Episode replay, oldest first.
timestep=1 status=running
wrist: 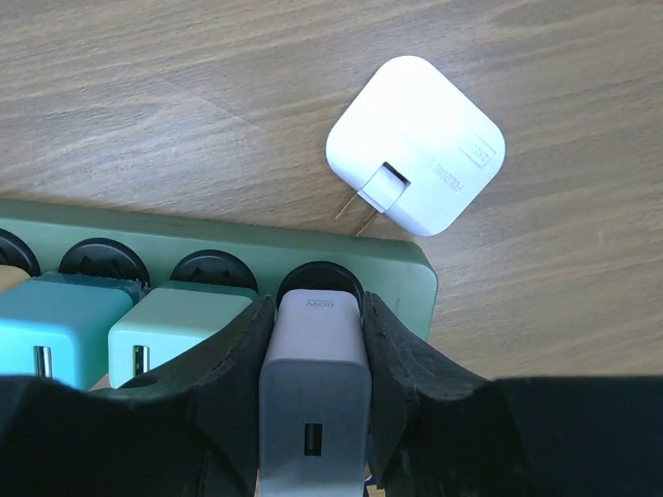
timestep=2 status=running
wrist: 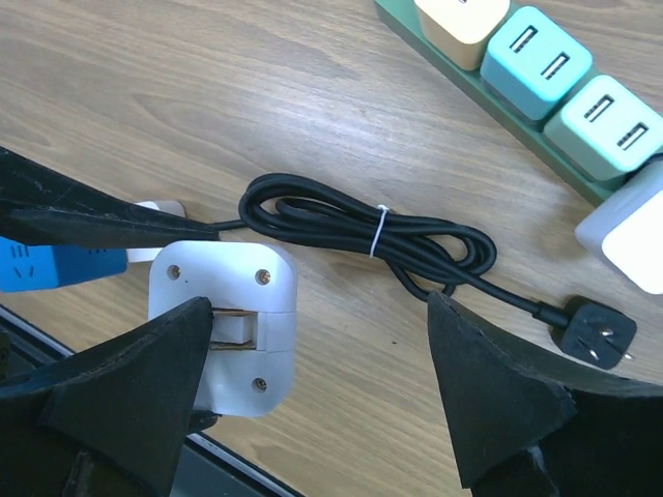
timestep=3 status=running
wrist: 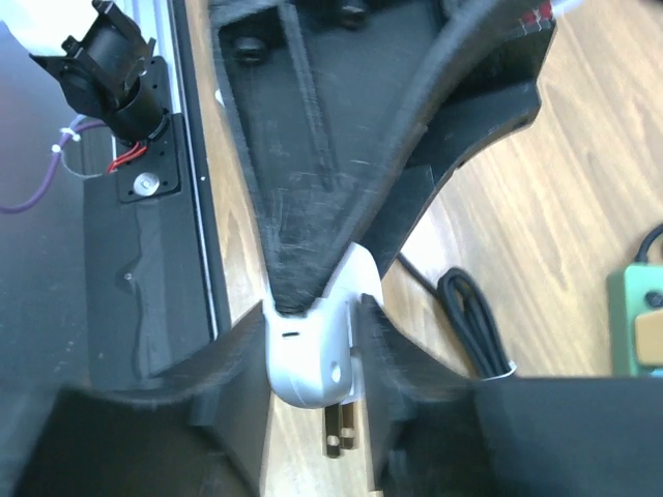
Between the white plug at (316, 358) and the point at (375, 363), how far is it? about 31 mm
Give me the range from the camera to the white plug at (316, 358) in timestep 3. about 113 mm
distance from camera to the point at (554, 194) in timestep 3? about 407 mm
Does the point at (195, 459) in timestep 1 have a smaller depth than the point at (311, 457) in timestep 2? yes
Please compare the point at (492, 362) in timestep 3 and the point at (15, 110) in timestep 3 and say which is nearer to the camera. the point at (492, 362) in timestep 3
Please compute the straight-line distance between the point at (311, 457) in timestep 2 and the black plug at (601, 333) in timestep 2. about 223 mm
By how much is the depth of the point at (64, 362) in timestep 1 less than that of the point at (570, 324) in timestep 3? 246 mm
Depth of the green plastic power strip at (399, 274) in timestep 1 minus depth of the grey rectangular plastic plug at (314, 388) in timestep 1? about 68 mm
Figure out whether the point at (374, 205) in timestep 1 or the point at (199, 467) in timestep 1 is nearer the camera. the point at (199, 467) in timestep 1
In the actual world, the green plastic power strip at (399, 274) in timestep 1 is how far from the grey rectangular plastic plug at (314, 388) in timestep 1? about 79 mm
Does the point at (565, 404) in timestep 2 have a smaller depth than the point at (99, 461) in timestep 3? no
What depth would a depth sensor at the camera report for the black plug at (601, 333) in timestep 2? about 231 mm
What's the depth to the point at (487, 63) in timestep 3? about 157 mm
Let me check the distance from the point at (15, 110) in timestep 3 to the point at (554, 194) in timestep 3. about 653 mm
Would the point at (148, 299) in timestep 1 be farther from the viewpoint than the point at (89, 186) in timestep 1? no
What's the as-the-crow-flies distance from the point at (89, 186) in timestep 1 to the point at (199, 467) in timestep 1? about 161 mm
